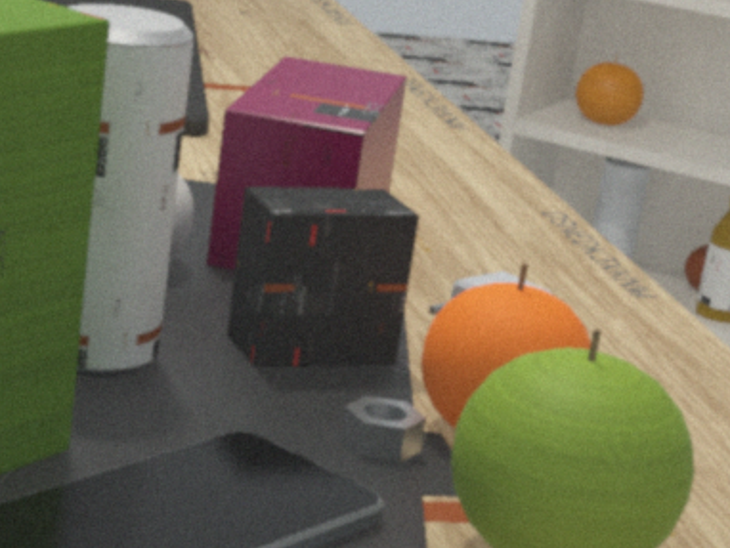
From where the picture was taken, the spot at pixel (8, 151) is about 58.4cm away.
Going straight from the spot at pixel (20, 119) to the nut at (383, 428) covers 18.1cm.
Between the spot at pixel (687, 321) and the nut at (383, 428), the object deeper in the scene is the spot at pixel (687, 321).
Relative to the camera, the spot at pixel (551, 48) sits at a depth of 223.2cm.
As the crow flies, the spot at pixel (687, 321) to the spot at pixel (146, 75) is 32.1cm.
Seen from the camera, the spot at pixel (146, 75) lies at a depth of 68.2cm.
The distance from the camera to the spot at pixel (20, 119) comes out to 58.4cm.
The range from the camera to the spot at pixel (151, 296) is 71.9cm.
